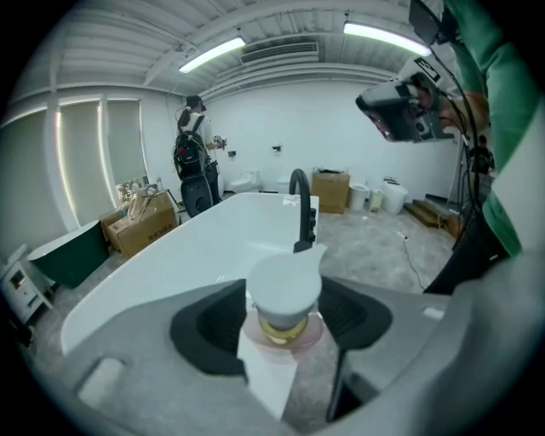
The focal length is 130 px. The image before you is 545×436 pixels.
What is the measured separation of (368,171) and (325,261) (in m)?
2.12

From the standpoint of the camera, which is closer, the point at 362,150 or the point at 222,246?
the point at 222,246

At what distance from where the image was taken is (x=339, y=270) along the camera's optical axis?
1054mm

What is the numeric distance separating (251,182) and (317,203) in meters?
1.94

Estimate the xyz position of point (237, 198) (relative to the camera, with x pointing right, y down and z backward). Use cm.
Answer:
(-35.9, -14.8, -109.9)

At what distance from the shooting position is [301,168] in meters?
2.56

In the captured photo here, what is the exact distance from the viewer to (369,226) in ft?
5.31

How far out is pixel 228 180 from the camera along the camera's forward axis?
3198 millimetres

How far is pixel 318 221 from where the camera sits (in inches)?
70.56

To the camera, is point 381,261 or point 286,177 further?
point 286,177

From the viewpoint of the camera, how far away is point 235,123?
2487 mm

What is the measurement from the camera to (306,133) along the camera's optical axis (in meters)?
2.23

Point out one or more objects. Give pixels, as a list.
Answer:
- bottle (283, 294)

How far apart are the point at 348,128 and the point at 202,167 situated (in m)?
2.52

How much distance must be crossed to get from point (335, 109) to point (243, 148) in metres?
2.09

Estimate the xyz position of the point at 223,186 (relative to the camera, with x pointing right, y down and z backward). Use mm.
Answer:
(-1421, -774, -3175)

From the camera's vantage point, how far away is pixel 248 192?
257.6 centimetres

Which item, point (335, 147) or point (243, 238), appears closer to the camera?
point (243, 238)
